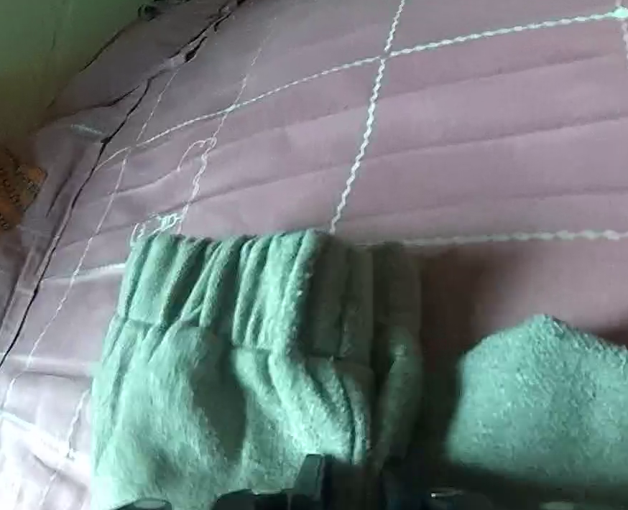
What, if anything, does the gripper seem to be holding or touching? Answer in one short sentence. The dark gripper parts at the bottom edge appear to be at the green fabric, but it isn't clear whether they are gripping it.
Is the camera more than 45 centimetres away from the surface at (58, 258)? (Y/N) Y
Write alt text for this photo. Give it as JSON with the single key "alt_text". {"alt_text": "Soft green fabric with a gathered band lying on a mauve cover with white stitched lines"}
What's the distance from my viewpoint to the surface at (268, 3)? 66.0 centimetres
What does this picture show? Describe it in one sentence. A close-up shows fuzzy green fabric with a gathered band on a mauve cover crossed by white stitching, with dark gripper parts along the bottom edge.
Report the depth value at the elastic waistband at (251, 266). 18.5 centimetres
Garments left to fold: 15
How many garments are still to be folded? 15 garments
